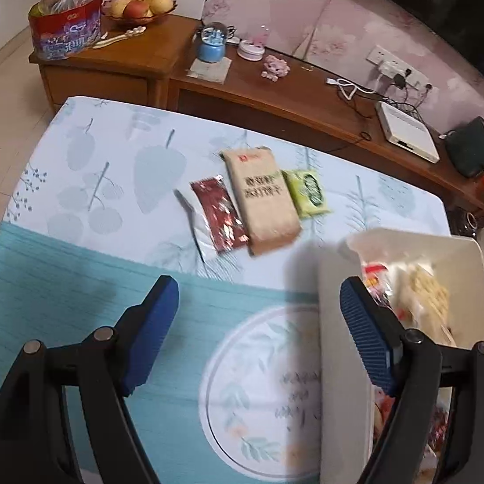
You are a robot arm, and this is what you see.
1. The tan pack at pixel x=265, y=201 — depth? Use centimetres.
29.8 cm
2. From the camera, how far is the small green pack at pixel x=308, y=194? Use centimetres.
31.7 cm
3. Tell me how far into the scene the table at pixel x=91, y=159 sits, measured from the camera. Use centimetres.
26.9 cm
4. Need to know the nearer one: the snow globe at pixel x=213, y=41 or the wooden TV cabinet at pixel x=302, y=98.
the snow globe
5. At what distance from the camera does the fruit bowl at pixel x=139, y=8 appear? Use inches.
23.6 in
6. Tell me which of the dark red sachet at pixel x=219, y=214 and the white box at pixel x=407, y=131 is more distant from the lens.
the white box
